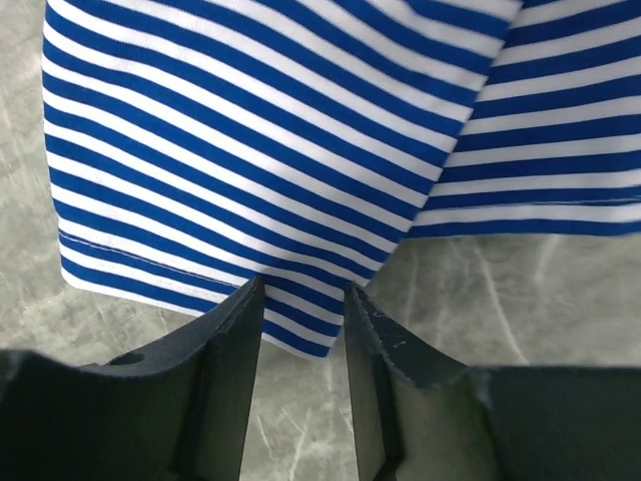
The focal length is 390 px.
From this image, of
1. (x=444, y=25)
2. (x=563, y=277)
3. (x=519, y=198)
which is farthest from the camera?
(x=563, y=277)

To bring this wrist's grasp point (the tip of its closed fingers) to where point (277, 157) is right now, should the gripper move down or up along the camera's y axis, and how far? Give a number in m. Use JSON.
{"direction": "up", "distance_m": 0.045}

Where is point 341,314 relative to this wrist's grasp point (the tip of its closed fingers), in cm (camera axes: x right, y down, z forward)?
(1.4, 1.0, 0.2)

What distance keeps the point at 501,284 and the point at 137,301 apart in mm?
145

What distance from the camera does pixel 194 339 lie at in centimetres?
8.8

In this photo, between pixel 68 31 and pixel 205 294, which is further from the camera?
pixel 205 294

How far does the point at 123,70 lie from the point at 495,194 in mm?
123

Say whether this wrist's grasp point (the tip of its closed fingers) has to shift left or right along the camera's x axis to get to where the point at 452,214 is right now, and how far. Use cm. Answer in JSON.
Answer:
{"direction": "right", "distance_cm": 5.2}

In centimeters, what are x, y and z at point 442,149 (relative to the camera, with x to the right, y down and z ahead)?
(3.9, -2.9, 12.2)

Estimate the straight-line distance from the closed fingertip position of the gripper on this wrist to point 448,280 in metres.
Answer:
0.056

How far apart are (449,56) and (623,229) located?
0.280 ft

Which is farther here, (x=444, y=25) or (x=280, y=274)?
(x=280, y=274)

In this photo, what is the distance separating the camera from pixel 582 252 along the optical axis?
0.483 ft

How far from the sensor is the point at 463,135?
124 mm

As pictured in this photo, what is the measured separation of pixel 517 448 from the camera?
0.029m

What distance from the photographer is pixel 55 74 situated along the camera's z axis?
4.62 inches

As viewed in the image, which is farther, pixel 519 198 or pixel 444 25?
pixel 519 198

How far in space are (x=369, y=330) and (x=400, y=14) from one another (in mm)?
85

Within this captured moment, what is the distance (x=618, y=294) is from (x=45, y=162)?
22.1 cm

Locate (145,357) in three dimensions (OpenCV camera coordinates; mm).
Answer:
(-34, 22, 76)

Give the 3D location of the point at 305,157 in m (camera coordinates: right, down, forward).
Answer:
(-0.004, -0.027, 0.125)

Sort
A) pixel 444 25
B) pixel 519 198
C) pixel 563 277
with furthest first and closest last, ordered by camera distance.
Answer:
1. pixel 563 277
2. pixel 519 198
3. pixel 444 25

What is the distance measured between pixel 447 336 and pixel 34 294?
17.0 cm

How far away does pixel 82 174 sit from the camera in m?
0.130

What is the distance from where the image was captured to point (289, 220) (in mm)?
135

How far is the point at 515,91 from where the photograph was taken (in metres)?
0.118

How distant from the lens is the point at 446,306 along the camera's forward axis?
0.517 feet
